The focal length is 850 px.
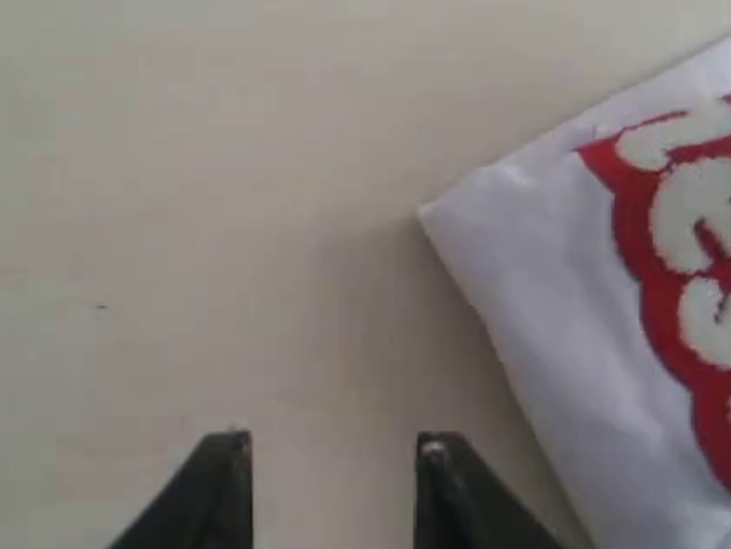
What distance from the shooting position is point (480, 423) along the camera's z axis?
31.7 cm

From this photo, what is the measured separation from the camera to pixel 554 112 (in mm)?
361

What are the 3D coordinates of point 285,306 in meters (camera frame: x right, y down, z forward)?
(-0.029, 0.012, 0.312)

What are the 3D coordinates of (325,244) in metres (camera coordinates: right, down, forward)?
(-0.015, -0.011, 0.321)

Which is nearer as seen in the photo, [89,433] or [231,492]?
[231,492]

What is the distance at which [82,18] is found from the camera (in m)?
0.324

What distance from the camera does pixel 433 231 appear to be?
11.84 inches

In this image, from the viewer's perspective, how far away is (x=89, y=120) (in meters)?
0.314

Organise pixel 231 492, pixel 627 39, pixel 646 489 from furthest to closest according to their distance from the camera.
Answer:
pixel 627 39, pixel 646 489, pixel 231 492

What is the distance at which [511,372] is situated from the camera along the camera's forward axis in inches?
11.12

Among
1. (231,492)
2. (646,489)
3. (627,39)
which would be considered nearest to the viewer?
(231,492)

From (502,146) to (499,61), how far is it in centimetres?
4.0

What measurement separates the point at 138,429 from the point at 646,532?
0.170m

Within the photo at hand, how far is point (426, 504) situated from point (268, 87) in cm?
25.1

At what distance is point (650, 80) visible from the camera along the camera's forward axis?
373 mm

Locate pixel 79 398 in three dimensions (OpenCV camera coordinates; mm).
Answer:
(-97, 42, 287)

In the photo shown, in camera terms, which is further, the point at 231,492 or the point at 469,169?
the point at 469,169

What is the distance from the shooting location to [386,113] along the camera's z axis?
34.3 cm

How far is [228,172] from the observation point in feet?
1.054

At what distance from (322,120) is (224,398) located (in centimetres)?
11.5

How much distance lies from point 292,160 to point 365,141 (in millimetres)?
31

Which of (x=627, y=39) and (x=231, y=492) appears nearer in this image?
(x=231, y=492)

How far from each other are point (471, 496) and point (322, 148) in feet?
0.814
